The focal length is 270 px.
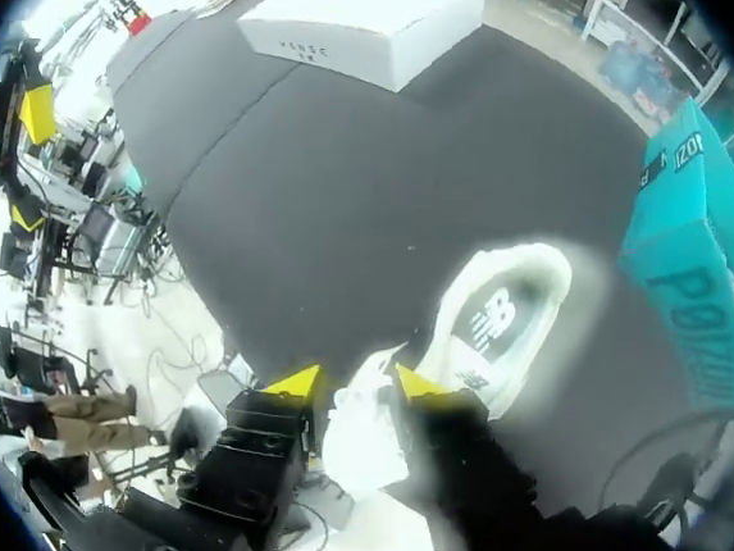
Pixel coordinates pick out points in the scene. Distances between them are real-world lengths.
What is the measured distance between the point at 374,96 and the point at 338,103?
52mm

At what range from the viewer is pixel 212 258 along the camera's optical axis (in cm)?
33.3

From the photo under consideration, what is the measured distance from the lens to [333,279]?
29.4 cm

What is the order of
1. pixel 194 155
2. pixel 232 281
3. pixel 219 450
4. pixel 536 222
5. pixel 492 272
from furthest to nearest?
1. pixel 194 155
2. pixel 232 281
3. pixel 536 222
4. pixel 492 272
5. pixel 219 450

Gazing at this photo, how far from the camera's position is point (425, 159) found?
29.4cm

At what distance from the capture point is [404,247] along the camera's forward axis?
28.4 centimetres

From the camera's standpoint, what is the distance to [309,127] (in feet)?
1.09

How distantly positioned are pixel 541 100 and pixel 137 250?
2063 mm

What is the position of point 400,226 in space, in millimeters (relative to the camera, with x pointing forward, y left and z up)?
(288, -36, 53)

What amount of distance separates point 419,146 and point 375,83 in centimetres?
13.3

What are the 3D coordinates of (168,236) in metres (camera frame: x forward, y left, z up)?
(0.362, 0.332, 0.064)

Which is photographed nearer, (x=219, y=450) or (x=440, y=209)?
(x=219, y=450)

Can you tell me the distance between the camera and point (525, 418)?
229 mm

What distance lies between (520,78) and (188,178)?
571mm

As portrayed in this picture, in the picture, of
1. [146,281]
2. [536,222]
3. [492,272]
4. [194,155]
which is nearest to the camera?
[492,272]

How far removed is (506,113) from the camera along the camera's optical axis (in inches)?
11.13

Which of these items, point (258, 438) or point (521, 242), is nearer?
point (258, 438)

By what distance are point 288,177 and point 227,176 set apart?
114 mm

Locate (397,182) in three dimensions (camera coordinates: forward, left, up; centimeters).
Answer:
(29.6, -3.5, 10.6)

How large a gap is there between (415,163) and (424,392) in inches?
10.47

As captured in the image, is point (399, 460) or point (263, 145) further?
point (263, 145)

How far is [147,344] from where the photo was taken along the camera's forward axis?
50.29 inches

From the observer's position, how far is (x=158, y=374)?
123.4cm
